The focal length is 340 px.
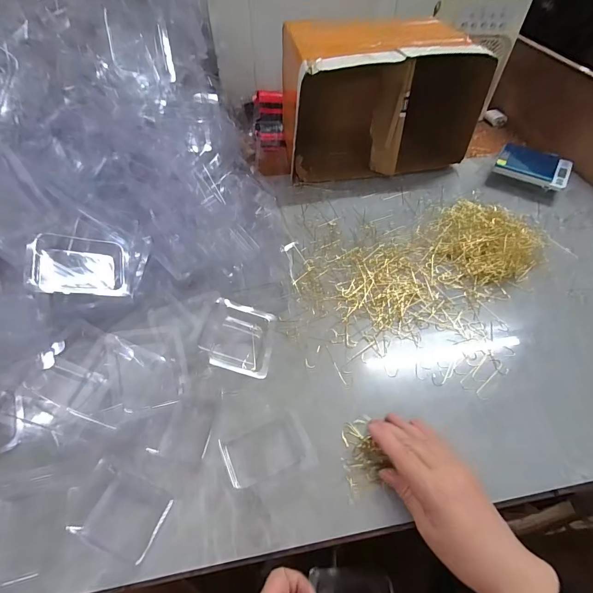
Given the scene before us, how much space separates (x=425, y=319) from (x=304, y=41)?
51.4 centimetres

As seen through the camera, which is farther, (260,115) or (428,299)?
(260,115)

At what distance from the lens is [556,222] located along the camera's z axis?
0.620m

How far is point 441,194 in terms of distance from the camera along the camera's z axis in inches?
25.91

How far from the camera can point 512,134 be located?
2.912ft

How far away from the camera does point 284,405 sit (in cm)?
38.5

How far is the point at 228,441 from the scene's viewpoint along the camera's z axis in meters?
0.358

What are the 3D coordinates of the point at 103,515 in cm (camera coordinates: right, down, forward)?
(-18.3, 20.8, 32.0)

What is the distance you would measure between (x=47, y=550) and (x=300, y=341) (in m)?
0.317

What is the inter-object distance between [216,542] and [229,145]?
1.913ft

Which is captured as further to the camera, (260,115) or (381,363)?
(260,115)

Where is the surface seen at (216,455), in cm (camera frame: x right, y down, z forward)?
(-8.3, 16.5, 34.9)

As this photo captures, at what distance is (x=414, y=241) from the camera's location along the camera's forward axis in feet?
1.847

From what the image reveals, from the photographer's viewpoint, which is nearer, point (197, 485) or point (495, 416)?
point (197, 485)

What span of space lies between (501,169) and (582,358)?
0.425 metres

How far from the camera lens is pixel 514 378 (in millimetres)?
414

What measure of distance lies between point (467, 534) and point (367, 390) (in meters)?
0.160

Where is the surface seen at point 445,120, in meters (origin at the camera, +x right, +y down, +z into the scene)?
(0.285, -0.337, 0.645)

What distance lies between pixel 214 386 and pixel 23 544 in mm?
214

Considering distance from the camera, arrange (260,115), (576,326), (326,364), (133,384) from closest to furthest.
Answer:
(133,384) → (326,364) → (576,326) → (260,115)

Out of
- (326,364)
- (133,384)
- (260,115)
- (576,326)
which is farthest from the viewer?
(260,115)

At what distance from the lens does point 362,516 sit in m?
0.313

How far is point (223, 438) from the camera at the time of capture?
359 millimetres
